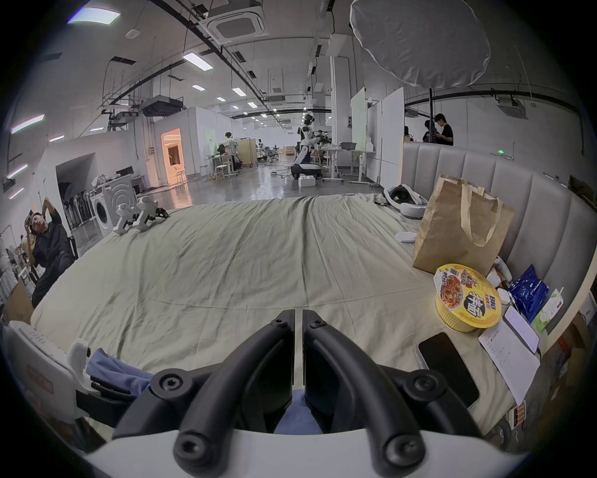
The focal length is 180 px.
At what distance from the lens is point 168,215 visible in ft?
2.917

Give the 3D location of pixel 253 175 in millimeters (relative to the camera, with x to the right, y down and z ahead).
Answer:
(-1401, -1980, 5152)

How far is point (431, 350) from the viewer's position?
0.681ft

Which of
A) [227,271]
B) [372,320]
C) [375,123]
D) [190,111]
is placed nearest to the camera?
[372,320]

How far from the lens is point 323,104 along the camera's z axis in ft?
18.391

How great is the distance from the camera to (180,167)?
18.891ft

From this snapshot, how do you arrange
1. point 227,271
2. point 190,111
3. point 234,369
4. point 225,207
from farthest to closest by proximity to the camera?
point 190,111 → point 225,207 → point 227,271 → point 234,369

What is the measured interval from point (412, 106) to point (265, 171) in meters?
7.588

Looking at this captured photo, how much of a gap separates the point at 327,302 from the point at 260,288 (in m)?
0.152

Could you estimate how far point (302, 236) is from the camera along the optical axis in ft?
1.927

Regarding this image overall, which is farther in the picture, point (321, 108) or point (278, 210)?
point (321, 108)

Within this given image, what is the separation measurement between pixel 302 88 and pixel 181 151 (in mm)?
5431

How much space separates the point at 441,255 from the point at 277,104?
787.2cm

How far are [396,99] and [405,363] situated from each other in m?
3.188

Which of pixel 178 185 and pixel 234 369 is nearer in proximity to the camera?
pixel 234 369

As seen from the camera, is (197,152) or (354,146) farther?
(197,152)

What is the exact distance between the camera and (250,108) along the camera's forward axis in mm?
5766

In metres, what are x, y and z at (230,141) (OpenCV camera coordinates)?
(-2.486, -3.552, 5.530)

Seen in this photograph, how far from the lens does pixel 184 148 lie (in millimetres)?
5419

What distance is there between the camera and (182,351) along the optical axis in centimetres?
23.0

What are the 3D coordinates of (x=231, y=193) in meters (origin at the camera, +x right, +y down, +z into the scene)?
(-1.418, -0.965, 3.505)

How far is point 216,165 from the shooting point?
18.068 feet

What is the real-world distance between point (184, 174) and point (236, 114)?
322.8cm
